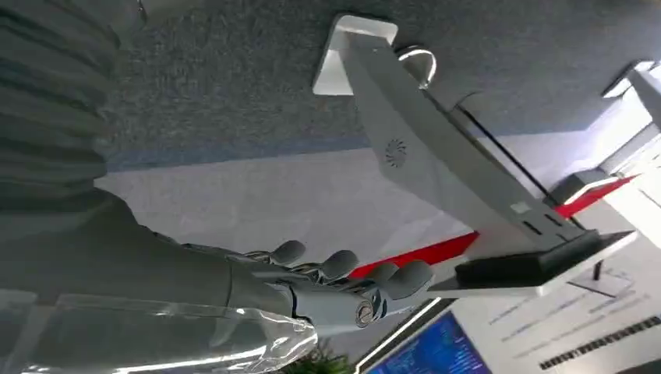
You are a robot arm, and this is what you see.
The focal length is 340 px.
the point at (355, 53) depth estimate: 111.7 cm
